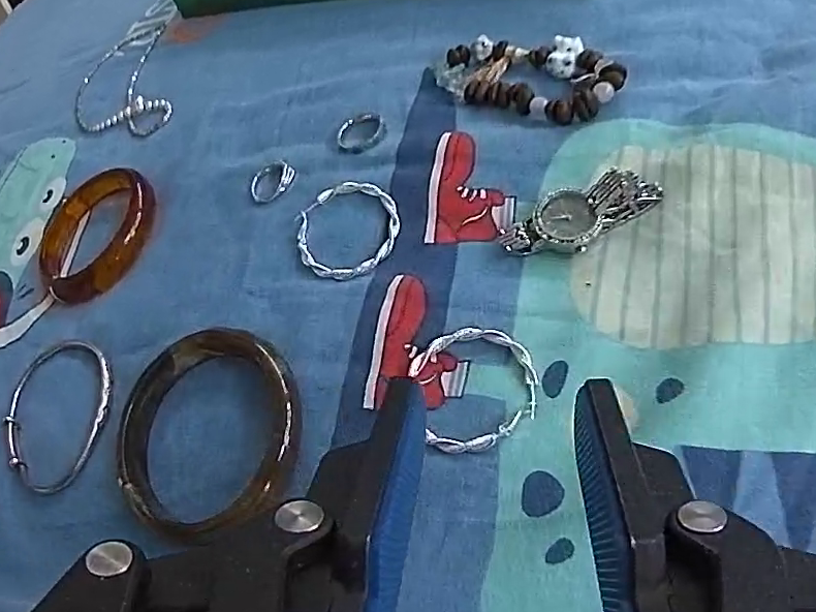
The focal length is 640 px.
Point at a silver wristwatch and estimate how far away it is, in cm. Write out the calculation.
Pixel: (567, 220)
Edges: (514, 254), (638, 177)
Apparent size = sqrt((638 - 514)^2 + (254 - 177)^2) = 146 px
Actual size: about 5.0 cm
Depth = focal length * actual size / apparent size = 640 * 5.0 / 146 = 21.9 cm
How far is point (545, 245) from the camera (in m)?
0.21
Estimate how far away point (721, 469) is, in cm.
14.8
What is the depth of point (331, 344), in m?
0.20
